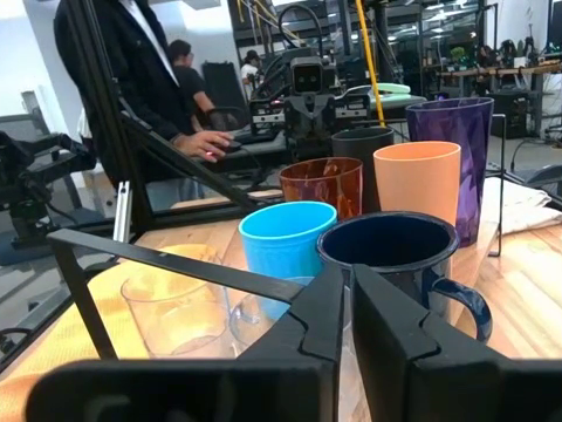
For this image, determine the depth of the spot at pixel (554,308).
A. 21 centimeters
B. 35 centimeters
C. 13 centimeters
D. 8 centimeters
B. 35 centimeters
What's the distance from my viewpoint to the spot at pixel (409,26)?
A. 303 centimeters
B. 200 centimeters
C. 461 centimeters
C. 461 centimeters
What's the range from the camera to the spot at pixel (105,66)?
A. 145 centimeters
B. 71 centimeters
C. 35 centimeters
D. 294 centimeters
B. 71 centimeters
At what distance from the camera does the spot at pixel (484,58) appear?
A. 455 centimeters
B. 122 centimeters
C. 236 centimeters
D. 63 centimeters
A. 455 centimeters
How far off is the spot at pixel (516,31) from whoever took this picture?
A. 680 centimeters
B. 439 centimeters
B. 439 centimeters
